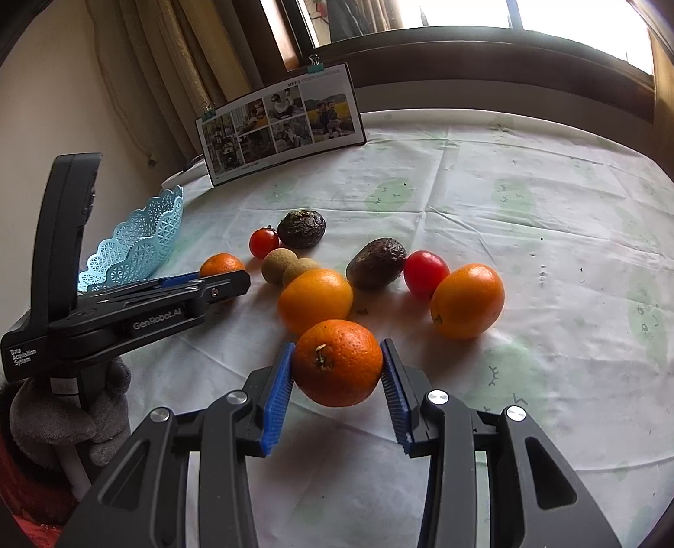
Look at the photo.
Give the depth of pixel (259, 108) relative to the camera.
37.2 cm.
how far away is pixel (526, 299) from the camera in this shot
13.2 cm.
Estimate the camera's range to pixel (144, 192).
78.2 cm.
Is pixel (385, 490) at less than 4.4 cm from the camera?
No.
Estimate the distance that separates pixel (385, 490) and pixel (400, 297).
11.1 cm.
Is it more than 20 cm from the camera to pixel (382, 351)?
No.
